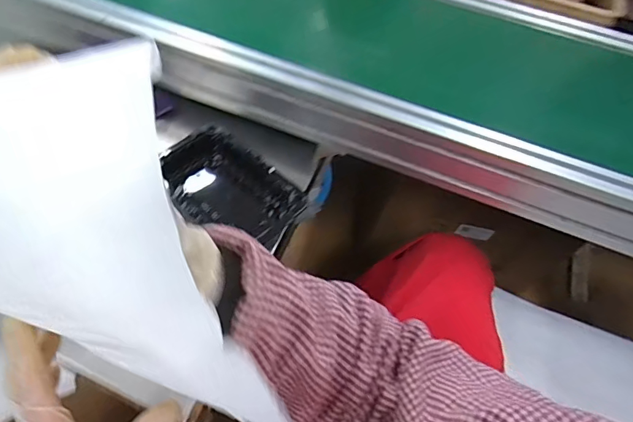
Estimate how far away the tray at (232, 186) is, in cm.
58.6
